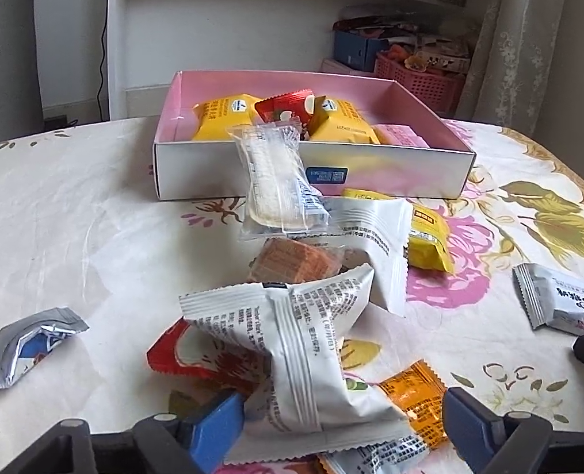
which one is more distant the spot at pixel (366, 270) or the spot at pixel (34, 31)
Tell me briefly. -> It would be the spot at pixel (34, 31).
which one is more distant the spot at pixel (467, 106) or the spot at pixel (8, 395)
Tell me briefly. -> It would be the spot at pixel (467, 106).
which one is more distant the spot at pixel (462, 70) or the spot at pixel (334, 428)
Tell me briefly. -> It would be the spot at pixel (462, 70).
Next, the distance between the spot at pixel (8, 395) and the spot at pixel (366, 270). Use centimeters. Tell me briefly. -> It's about 18.5 cm.
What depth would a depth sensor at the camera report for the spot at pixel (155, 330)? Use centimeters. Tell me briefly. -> I'd say 21.5 cm.
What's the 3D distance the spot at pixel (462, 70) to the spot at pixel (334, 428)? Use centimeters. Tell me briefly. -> Estimated: 105.3 cm.
